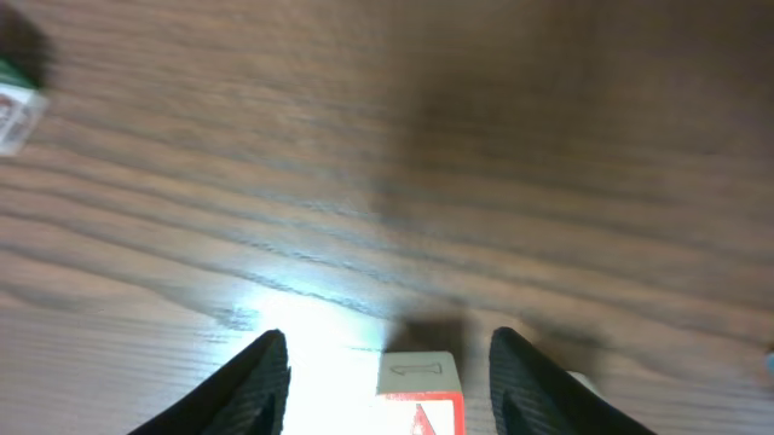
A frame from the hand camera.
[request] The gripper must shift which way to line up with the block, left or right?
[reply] Right
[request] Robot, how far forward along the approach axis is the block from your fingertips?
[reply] 2.2 cm
